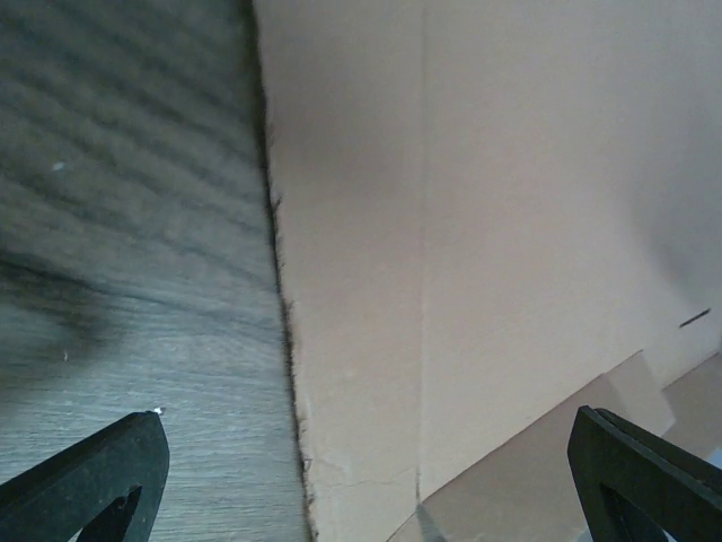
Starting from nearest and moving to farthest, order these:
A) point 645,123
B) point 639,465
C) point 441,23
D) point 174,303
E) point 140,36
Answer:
point 639,465 < point 140,36 < point 174,303 < point 441,23 < point 645,123

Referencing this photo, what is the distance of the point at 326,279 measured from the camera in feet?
0.483

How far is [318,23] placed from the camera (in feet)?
0.402

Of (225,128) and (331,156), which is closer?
(225,128)

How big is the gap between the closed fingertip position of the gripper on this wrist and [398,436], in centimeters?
10.6

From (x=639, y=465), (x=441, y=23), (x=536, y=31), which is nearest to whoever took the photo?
(x=639, y=465)

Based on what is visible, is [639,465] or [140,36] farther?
[140,36]

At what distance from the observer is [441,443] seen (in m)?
0.215

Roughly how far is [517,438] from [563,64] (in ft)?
0.672

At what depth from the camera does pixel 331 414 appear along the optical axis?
164 mm

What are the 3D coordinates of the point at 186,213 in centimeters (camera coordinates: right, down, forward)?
(-4.6, -1.6, 11.4)

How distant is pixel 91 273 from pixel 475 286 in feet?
0.490

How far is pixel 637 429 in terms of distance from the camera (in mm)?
78

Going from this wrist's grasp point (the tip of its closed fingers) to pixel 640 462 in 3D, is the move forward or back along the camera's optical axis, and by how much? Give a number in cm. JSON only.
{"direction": "back", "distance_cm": 2.4}

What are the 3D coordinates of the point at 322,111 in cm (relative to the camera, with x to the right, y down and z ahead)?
(-1.3, -4.8, 13.0)

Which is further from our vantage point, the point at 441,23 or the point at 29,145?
the point at 441,23

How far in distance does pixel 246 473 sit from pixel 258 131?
0.360 ft

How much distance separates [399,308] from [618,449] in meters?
0.102

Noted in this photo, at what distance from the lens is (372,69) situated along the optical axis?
137 millimetres

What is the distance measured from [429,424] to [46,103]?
18.3 centimetres

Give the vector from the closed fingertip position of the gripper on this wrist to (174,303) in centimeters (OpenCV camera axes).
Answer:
(-5.2, -2.7, 2.3)

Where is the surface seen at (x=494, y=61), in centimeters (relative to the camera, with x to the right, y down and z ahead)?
(5.0, -8.3, 17.0)

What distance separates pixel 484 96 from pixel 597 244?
14.1 centimetres

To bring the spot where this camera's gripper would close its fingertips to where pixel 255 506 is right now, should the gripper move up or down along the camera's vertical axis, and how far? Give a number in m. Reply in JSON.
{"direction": "down", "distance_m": 0.046}

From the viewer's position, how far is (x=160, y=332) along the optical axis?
0.386 ft

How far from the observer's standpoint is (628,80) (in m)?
0.238

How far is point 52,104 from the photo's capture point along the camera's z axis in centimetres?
9.1
